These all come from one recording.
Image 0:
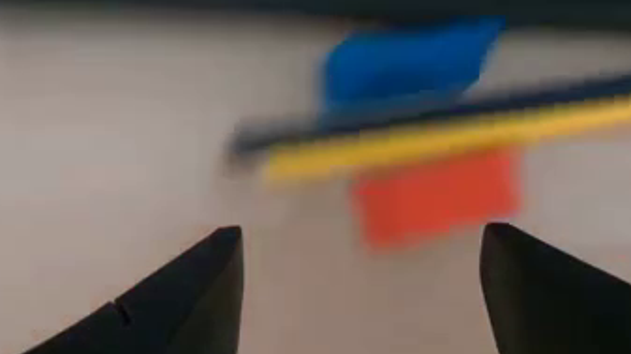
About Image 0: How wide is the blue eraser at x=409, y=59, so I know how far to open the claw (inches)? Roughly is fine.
1 inch.
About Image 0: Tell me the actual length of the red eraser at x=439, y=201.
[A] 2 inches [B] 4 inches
A
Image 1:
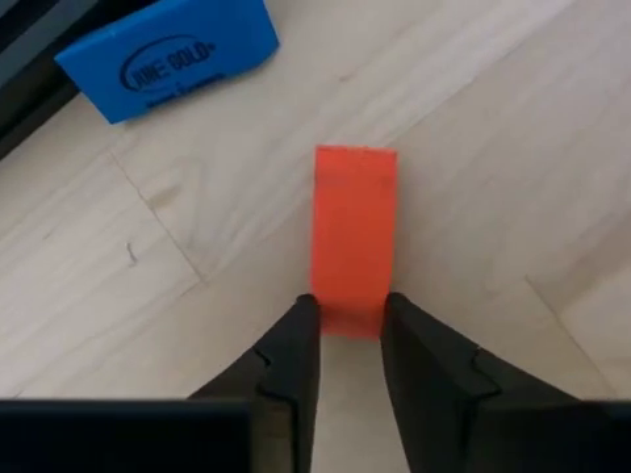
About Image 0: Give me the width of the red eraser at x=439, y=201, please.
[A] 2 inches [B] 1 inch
B
